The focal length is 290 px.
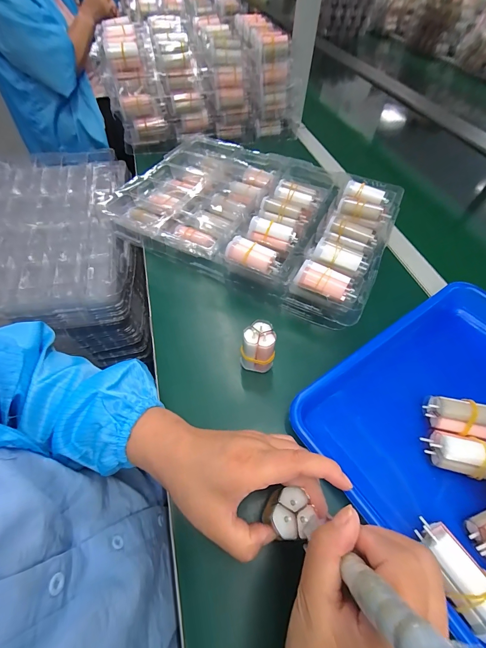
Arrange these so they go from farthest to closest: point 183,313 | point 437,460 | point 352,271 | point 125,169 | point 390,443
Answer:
point 125,169 → point 183,313 → point 352,271 → point 390,443 → point 437,460

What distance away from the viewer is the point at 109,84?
1.902 ft

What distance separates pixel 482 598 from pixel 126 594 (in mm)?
268

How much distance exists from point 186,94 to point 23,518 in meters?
0.741

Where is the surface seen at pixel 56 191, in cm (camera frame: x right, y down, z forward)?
(-40.2, -28.5, 61.4)

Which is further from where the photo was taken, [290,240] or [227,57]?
[227,57]

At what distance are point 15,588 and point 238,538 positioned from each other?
0.140 meters

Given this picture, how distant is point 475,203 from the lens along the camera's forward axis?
3.913ft

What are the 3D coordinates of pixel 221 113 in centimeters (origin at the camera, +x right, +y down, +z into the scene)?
(-5.0, -48.0, 65.2)

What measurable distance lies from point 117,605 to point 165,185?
0.548 meters

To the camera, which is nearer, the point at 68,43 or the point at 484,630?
the point at 484,630

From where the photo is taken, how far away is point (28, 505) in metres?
0.198

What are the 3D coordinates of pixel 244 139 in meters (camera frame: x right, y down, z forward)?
(0.005, -0.459, 0.709)

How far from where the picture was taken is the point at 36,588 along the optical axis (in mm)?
188

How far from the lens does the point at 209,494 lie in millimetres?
209

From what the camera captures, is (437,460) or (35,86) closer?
(437,460)

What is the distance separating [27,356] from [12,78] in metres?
1.296

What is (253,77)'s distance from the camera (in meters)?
0.618

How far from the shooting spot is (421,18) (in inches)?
54.06

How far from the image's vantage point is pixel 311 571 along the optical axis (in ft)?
0.550

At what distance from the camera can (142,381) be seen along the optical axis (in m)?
0.308

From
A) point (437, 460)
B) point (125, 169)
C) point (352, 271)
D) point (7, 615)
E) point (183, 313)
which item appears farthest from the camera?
point (125, 169)

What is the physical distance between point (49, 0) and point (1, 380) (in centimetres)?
133.6
